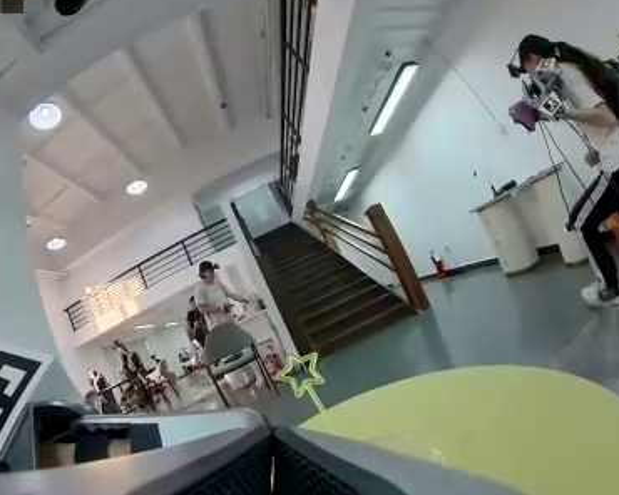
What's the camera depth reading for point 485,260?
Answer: ~2.95 m
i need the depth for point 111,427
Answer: ~0.08 m
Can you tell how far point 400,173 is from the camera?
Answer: ~3.89 m
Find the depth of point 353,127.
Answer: ~3.57 m
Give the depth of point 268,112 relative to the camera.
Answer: ~7.03 m
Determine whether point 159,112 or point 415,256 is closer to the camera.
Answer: Point 415,256
